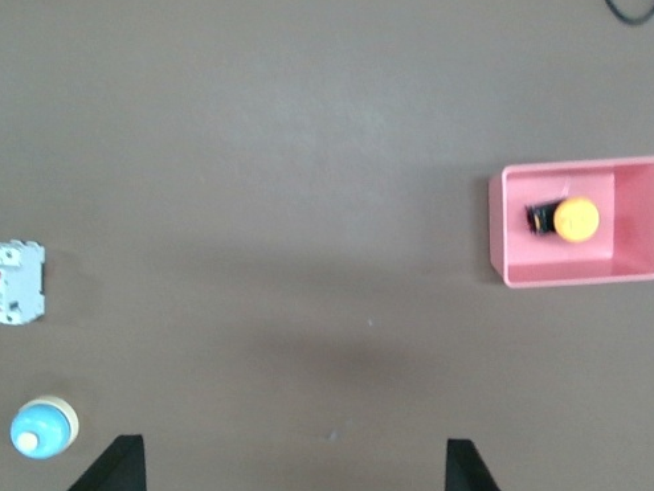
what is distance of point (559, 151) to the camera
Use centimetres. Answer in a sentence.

The camera sees point (559, 151) at a depth of 51.6 centimetres.

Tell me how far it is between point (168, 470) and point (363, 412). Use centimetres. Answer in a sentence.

Point (168, 470) and point (363, 412) sit about 23.0 centimetres from each other.

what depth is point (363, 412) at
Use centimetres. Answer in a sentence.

Relative to the camera, point (363, 412) sits at a depth of 55.4 centimetres.

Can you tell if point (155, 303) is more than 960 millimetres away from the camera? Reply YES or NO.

NO

